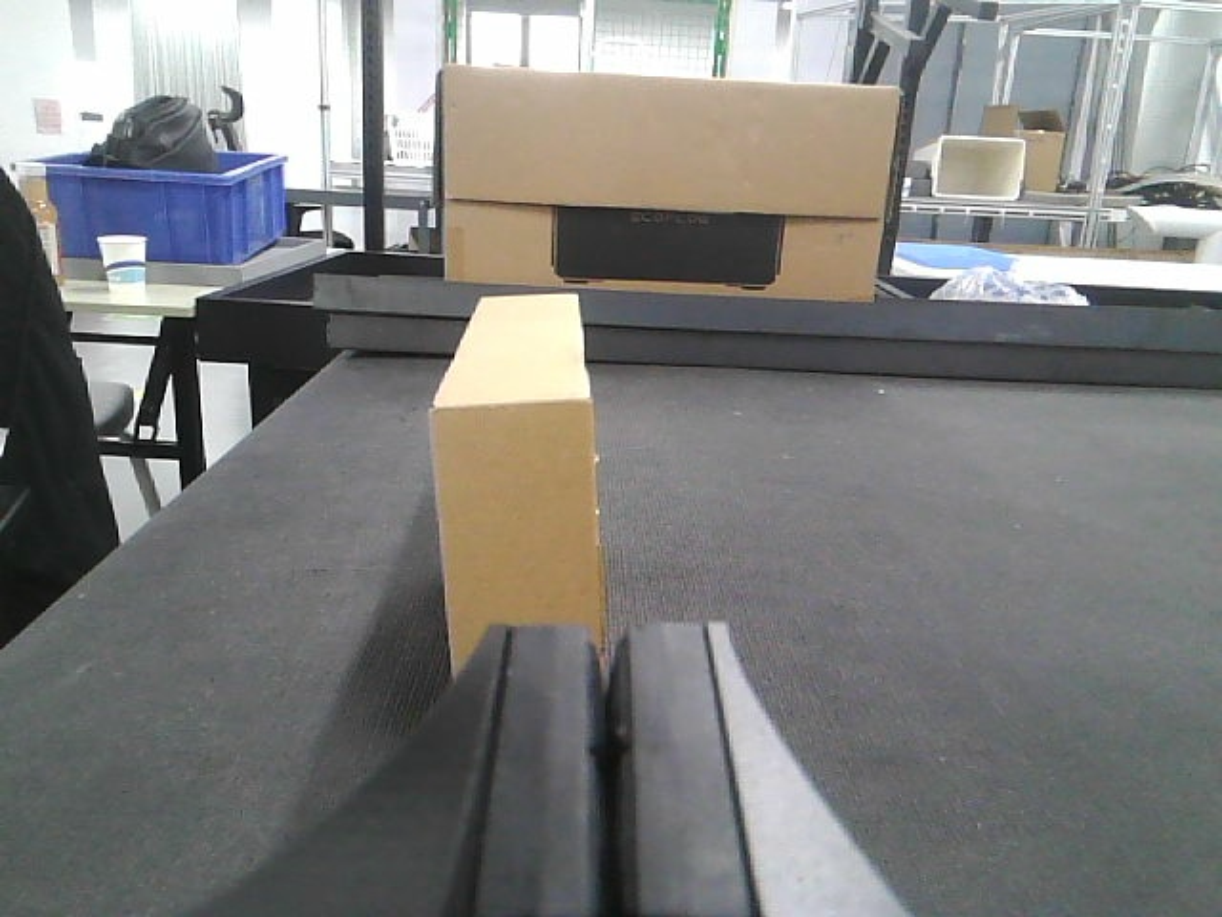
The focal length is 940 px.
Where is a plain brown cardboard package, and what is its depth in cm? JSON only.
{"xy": [510, 421], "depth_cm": 31.0}
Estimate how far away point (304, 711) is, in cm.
39.0
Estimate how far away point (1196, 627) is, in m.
0.498
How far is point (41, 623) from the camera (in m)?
0.451
